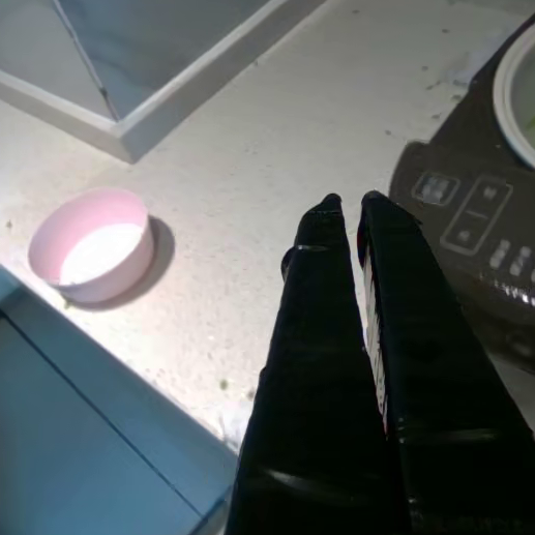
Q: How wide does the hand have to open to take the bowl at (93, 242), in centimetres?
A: 11.5 cm
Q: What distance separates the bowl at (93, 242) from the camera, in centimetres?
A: 66.6 cm
